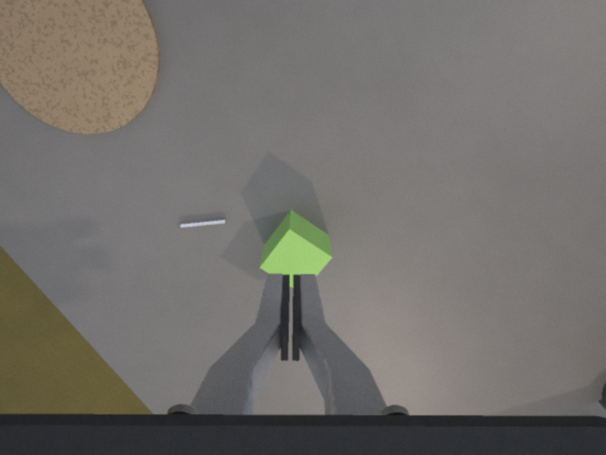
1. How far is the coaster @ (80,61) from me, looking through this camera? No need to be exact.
approximately 22 centimeters
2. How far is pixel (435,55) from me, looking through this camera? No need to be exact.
approximately 22 centimeters
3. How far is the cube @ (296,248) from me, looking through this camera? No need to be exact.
approximately 24 centimeters
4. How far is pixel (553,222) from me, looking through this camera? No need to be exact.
approximately 26 centimeters
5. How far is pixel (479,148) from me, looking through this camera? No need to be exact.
approximately 24 centimeters
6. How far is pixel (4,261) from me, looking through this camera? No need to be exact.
approximately 116 centimeters
